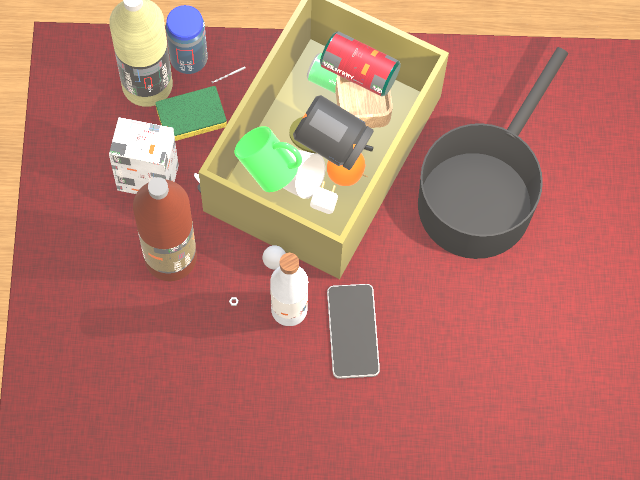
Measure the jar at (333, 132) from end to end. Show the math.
Actual span: about 11.0 cm
Edges: (304, 115), (362, 150)
Apparent span = sqrt((362 - 304)^2 + (150 - 115)^2) = 68 px
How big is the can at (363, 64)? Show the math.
Actual span: about 12.8 cm
Edges: (325, 46), (394, 80)
Apparent span = sqrt((394 - 325)^2 + (80 - 46)^2) = 77 px
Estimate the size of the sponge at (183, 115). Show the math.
Actual span: about 10.9 cm
Edges: (160, 122), (221, 105)
Apparent span = sqrt((221 - 160)^2 + (122 - 105)^2) = 63 px
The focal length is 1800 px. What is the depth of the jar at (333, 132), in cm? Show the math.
Depth = focal length * actual span / apparent span = 1800 * 11.0 / 68 = 291.2 cm
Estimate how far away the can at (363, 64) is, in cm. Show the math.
Depth = focal length * actual span / apparent span = 1800 * 12.8 / 77 = 299.2 cm
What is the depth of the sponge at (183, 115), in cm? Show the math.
Depth = focal length * actual span / apparent span = 1800 * 10.9 / 63 = 311.4 cm
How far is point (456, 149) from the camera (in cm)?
305.1
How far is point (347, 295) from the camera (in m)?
2.980
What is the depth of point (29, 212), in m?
3.032
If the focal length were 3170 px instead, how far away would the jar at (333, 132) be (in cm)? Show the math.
Depth = focal length * actual span / apparent span = 3170 * 11.0 / 68 = 512.8 cm
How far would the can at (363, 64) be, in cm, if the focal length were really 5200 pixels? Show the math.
Depth = focal length * actual span / apparent span = 5200 * 12.8 / 77 = 864.4 cm
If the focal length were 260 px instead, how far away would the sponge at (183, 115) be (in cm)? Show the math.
Depth = focal length * actual span / apparent span = 260 * 10.9 / 63 = 45.0 cm
